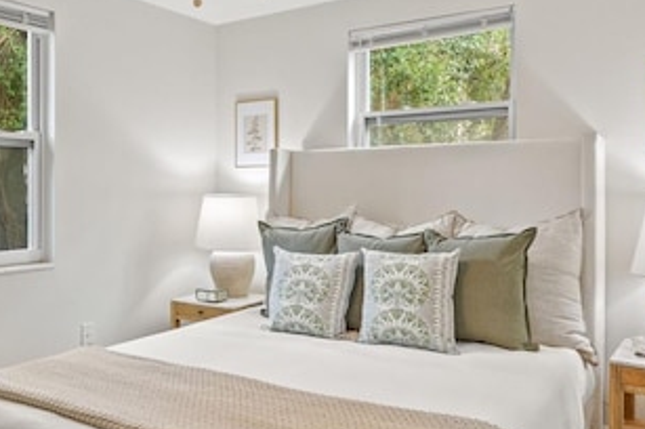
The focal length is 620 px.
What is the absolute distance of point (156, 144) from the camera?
13.6 feet

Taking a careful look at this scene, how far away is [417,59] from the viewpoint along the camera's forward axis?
384 centimetres

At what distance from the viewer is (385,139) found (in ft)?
13.0

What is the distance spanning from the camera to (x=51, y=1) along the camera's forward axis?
3.43 metres

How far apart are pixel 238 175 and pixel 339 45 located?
1188 millimetres

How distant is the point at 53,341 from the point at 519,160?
2763 mm

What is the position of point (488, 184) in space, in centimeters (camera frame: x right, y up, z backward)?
(87, 17, -336)

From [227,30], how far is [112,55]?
1.03 meters

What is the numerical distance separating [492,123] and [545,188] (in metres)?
0.58

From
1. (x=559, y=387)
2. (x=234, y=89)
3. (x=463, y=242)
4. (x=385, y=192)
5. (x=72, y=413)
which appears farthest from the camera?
(x=234, y=89)

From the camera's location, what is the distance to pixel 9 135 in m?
3.37

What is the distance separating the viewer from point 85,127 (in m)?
3.64

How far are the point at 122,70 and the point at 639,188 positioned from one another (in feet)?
9.91

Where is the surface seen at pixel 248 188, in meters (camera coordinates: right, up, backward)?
(-0.54, 0.19, -4.45)

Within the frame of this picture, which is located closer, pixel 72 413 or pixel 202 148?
pixel 72 413

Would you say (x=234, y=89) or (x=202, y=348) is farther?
(x=234, y=89)

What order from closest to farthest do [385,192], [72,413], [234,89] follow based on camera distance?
[72,413] → [385,192] → [234,89]

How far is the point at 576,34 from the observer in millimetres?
3270

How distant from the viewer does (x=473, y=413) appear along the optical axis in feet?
6.40

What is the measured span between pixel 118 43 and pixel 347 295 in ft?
7.28

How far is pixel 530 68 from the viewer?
3.41m

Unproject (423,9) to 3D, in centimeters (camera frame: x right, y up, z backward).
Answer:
(59, 123, -371)

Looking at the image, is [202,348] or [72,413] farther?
[202,348]
